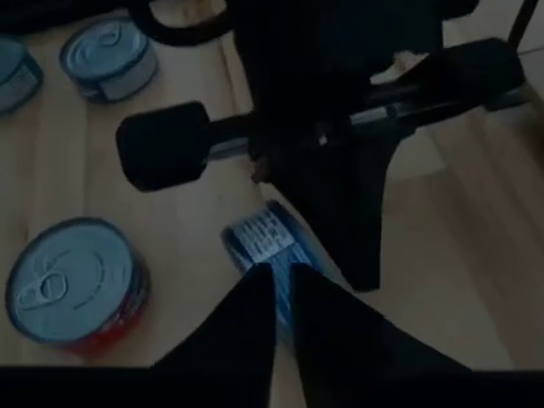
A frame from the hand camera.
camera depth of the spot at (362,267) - 20 centimeters
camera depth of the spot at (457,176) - 31 centimeters
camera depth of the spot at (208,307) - 27 centimeters
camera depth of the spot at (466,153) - 32 centimeters
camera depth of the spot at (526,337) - 25 centimeters
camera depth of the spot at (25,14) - 45 centimeters
